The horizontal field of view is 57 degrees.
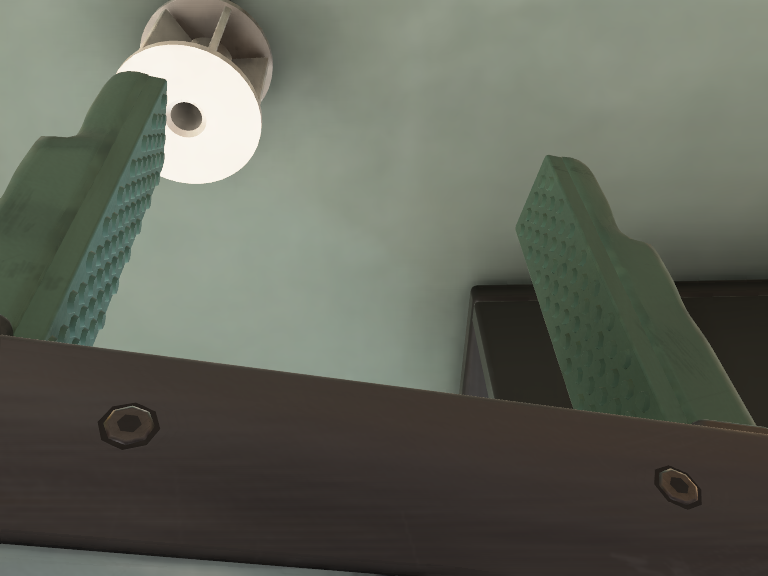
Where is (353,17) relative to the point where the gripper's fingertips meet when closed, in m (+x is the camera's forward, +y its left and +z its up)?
(0.092, 0.004, 0.065)

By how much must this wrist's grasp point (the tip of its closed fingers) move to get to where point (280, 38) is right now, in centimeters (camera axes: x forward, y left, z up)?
(9.5, 3.0, 5.9)

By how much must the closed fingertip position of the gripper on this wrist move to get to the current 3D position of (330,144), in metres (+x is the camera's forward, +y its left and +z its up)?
(0.121, 0.015, 0.028)

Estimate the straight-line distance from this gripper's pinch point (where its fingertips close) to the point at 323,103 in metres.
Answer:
0.12

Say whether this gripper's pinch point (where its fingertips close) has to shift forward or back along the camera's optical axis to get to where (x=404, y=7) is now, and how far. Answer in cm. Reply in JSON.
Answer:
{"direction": "forward", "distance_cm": 9.0}

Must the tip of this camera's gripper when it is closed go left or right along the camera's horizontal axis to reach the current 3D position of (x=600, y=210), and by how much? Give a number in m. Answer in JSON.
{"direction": "right", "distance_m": 0.047}

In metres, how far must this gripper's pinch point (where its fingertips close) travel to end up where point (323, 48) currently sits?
0.11

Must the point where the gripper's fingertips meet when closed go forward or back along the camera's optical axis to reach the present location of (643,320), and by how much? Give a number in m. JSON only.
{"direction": "back", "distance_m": 0.040}

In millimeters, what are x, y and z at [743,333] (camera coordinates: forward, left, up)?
(293, -149, -19)

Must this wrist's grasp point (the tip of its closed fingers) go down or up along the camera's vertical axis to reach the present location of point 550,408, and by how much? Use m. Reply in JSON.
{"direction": "down", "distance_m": 0.039}

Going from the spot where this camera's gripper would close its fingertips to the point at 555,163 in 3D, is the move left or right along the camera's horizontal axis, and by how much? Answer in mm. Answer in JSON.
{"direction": "right", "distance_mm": 42}

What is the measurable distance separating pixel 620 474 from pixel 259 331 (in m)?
0.28

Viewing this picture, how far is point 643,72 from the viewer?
259 mm

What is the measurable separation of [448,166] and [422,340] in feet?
0.31

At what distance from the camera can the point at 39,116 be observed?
259 mm

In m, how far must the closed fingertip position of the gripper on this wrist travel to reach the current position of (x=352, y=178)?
0.13

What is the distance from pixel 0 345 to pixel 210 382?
0.060 ft

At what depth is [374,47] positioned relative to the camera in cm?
24.9

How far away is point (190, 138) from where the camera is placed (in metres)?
0.22

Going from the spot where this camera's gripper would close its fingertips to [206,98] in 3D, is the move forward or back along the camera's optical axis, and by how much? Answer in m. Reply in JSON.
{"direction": "forward", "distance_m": 0.059}
